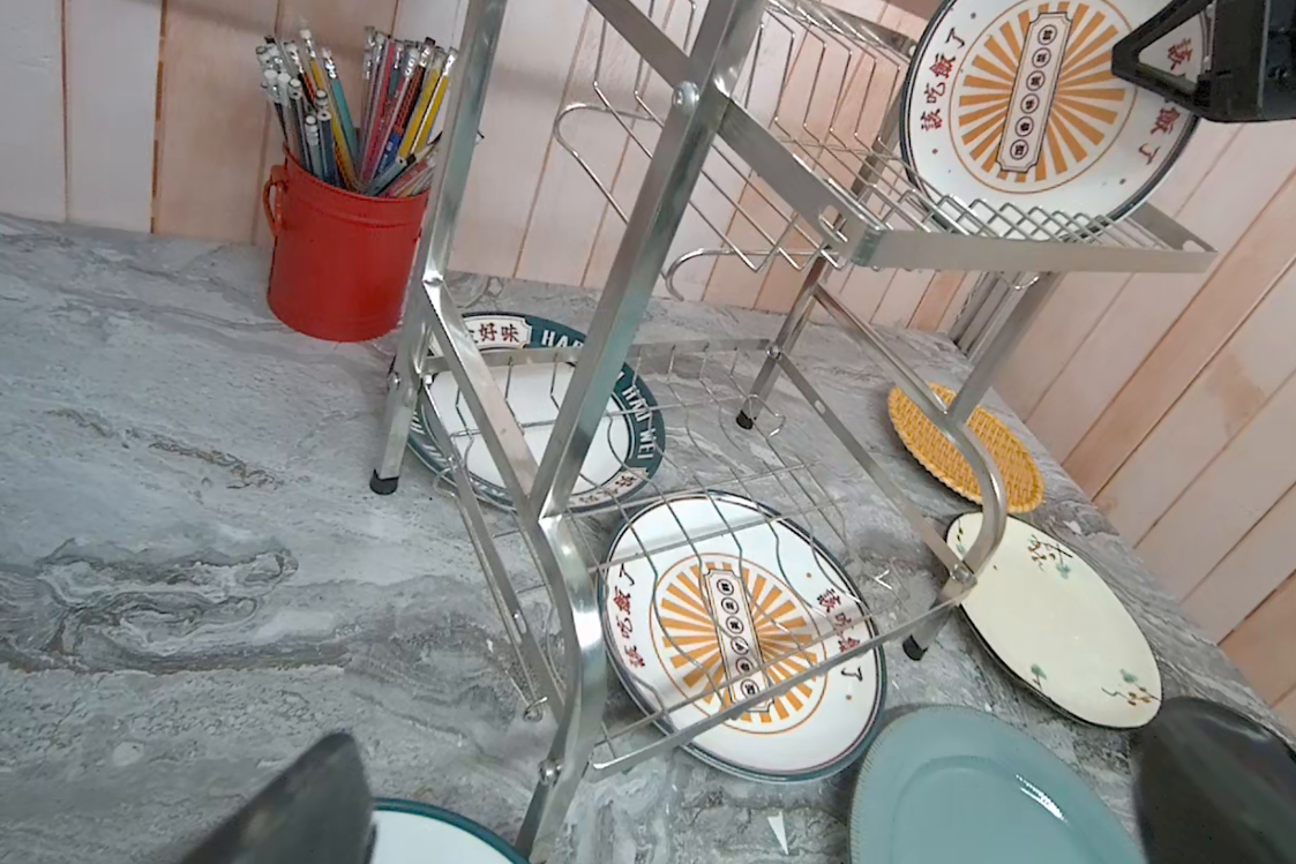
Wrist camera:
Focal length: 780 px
Sharing only one half of the picture, left or right, which half would mostly leave out the red cup near (346, 238)?

right

If you push the red cup near (346, 238) toward the centre of the photo, on which side of it are you, left or right?

left

